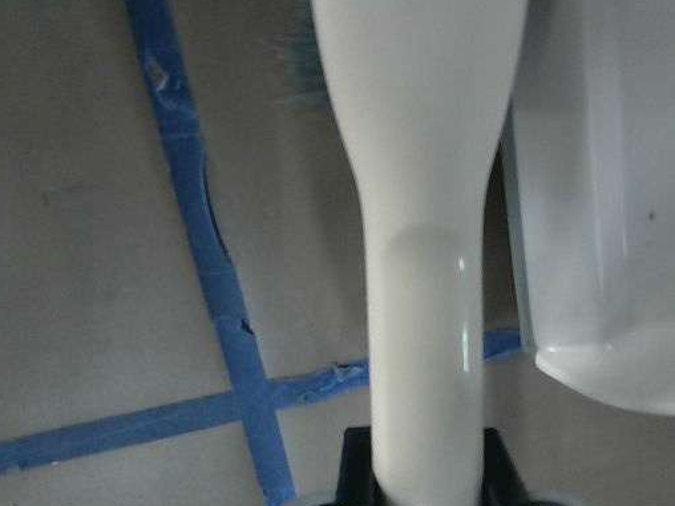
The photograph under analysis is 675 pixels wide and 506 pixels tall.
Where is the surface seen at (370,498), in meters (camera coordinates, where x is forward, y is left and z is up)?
(0.126, -0.007, -0.050)

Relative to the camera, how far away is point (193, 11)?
152 mm

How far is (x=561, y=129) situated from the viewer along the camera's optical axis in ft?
0.527

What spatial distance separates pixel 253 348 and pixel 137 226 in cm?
4.6

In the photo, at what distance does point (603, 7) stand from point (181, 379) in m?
0.150

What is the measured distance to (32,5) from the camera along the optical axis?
0.492 feet

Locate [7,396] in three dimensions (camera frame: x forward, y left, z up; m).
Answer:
(0.176, 0.091, -0.040)

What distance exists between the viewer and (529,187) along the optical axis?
0.164 metres

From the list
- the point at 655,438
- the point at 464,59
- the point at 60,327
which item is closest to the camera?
the point at 464,59

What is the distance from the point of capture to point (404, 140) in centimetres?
12.0

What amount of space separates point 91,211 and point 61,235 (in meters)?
0.010

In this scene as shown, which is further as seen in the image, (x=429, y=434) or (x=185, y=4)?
(x=185, y=4)

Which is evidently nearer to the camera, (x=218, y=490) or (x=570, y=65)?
(x=570, y=65)

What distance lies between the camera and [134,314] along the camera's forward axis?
172mm

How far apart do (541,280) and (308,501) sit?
96mm

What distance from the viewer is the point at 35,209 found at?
0.534ft

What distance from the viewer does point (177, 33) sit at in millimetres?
153

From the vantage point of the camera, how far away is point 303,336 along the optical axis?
0.176 metres

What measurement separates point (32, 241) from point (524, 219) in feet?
0.429

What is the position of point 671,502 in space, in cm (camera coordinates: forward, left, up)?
(20.0, -11.1, -8.3)

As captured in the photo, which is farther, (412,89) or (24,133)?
(24,133)

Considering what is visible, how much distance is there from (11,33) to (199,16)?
0.147ft

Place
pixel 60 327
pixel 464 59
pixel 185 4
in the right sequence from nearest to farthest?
pixel 464 59 < pixel 185 4 < pixel 60 327
